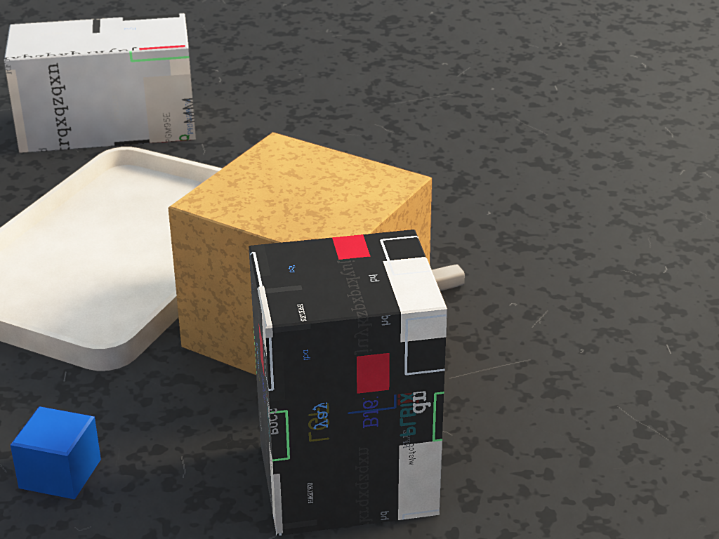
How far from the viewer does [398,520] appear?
63.1 centimetres

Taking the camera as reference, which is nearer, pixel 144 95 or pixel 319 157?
pixel 319 157

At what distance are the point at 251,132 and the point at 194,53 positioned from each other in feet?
0.48

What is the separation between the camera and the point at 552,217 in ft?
2.81

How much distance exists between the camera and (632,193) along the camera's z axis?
34.77 inches

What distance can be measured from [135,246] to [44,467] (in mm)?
219

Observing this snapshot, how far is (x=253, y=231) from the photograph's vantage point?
67.3 cm

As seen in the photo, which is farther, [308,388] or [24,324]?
[24,324]

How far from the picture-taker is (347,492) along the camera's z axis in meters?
0.61

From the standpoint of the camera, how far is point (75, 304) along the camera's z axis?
0.77 m

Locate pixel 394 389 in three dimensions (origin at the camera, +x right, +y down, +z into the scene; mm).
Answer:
(15, 53, 586)

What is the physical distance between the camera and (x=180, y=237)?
27.58 inches

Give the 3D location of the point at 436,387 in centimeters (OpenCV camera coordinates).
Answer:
(3.4, 5.2, 58.9)

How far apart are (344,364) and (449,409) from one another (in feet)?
0.46

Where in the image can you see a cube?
(56,453)

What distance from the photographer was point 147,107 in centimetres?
92.9

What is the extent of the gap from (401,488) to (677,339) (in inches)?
8.40

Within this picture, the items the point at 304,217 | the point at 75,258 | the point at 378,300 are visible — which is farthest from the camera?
the point at 75,258
